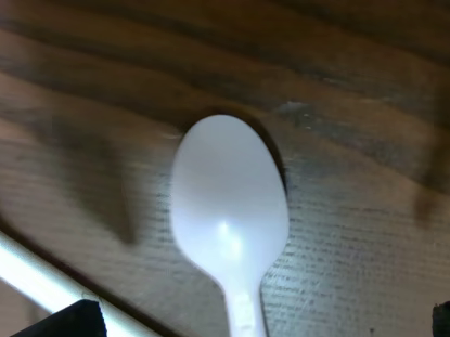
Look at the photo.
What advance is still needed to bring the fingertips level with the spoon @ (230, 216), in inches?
Roughly 0.6 in.
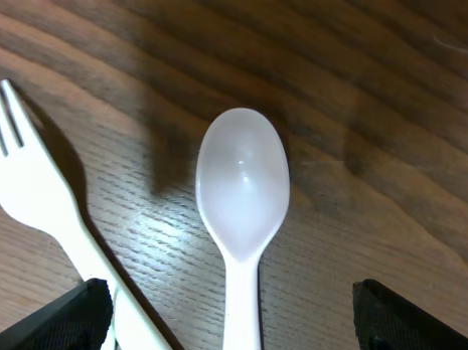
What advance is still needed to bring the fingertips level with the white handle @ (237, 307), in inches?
Roughly 1.2 in.
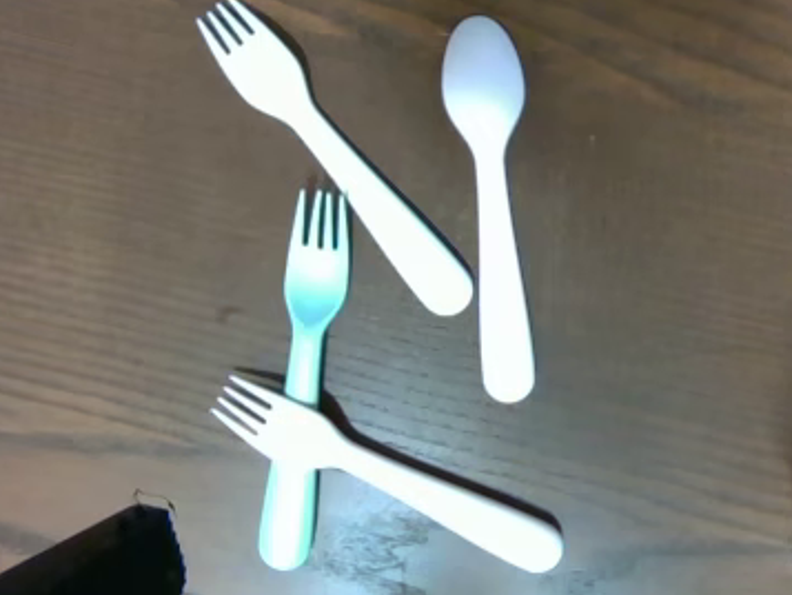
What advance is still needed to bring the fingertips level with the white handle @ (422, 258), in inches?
Roughly 8.1 in.
